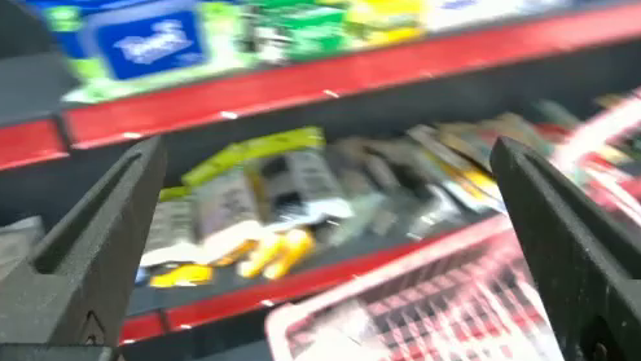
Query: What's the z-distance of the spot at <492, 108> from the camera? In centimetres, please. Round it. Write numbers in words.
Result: One hundred four centimetres.
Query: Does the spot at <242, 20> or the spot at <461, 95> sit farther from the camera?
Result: The spot at <461, 95>.
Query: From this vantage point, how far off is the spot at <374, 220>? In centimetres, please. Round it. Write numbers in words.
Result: Seventy-eight centimetres.
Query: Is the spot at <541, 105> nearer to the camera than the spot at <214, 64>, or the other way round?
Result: The spot at <214, 64>.
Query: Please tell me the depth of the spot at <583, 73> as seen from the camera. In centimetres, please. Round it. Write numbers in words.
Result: One hundred six centimetres.
